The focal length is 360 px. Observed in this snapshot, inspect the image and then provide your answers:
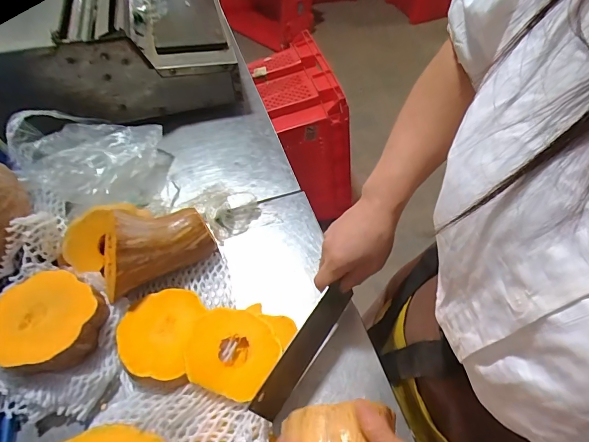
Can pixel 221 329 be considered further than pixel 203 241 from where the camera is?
No

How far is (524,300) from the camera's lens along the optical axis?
178mm

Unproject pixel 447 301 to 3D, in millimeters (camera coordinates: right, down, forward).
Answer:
(112, 59, 259)

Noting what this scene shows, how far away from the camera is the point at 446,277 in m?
0.25

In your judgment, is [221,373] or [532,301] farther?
[221,373]

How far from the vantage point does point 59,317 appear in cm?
42.5

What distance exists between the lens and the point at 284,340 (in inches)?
18.05

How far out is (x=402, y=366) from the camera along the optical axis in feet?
1.36

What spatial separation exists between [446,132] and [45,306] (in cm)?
49.4

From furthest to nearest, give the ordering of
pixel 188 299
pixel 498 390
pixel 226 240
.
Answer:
1. pixel 226 240
2. pixel 188 299
3. pixel 498 390

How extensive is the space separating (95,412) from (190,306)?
0.16 m

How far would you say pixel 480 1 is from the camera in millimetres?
284

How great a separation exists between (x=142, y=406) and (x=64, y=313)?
5.51 inches

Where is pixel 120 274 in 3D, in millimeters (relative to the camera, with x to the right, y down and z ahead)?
(-205, 63, 434)

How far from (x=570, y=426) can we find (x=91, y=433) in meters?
0.40

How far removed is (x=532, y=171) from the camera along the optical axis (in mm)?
172

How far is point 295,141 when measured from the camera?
3.963ft

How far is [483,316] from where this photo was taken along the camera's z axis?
0.21m

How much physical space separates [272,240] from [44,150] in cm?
39.2

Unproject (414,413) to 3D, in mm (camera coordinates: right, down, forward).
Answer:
(148, 238, 438)

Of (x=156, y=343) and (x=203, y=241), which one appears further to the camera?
(x=203, y=241)

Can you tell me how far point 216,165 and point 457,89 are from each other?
429 millimetres

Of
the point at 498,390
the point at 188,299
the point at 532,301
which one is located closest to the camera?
the point at 532,301
